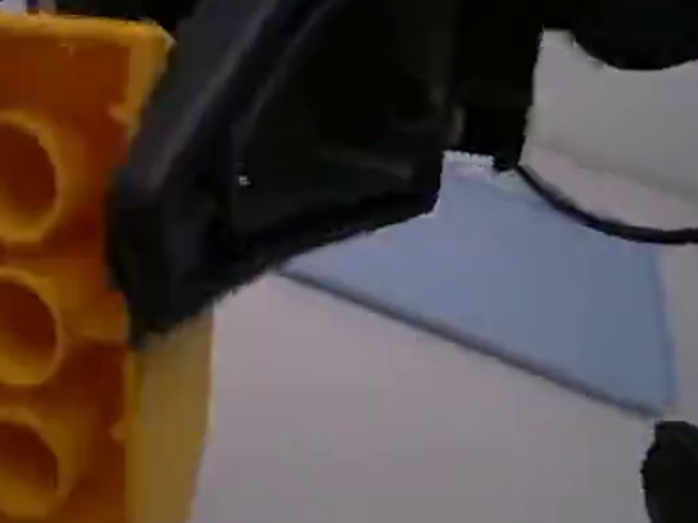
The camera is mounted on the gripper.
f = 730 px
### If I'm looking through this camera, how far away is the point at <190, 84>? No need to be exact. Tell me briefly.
62 mm or so.

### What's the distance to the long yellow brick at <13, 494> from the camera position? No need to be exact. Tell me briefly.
I'd say 74 mm.

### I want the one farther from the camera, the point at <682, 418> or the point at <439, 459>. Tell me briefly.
I think the point at <682, 418>.

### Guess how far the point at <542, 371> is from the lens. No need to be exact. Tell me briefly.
Close to 577 mm.

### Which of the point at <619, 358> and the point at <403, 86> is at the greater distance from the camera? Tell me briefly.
The farther one is the point at <619, 358>.

